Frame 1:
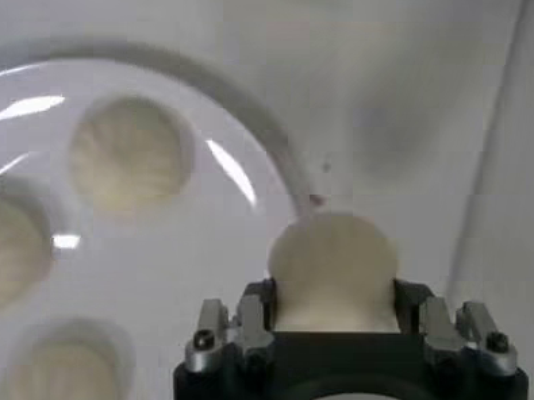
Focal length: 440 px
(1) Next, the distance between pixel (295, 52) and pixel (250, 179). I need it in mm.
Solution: My estimate is 122 millimetres.
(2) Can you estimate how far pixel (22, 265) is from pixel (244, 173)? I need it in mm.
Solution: It's about 183 millimetres.
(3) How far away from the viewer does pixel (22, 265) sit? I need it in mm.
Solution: It's about 361 millimetres away.
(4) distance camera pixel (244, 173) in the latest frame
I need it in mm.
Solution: Somewhere near 374 millimetres.
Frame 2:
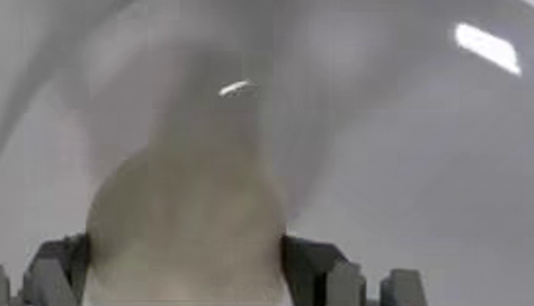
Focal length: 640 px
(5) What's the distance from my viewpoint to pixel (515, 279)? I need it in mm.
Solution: Somewhere near 319 millimetres.
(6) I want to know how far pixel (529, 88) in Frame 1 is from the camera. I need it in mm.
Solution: 413 millimetres from the camera.
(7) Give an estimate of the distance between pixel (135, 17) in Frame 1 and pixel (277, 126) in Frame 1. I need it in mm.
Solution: That's roughly 146 millimetres.
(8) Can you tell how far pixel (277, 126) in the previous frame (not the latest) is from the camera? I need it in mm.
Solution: 394 millimetres or so.
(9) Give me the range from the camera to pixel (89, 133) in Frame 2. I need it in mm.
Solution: 274 millimetres from the camera.
